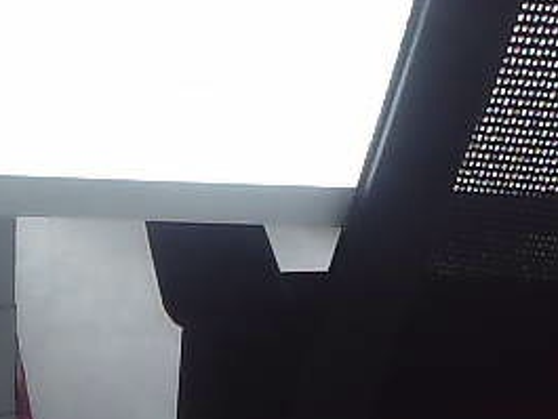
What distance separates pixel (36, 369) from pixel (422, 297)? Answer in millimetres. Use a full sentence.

The estimated distance from pixel (422, 297) to pixel (36, 369) is 1035 millimetres.

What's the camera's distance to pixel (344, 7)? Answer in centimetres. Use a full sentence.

Pixel (344, 7) lies at roughly 76.3 centimetres from the camera.

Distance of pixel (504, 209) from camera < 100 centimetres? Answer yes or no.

Yes.

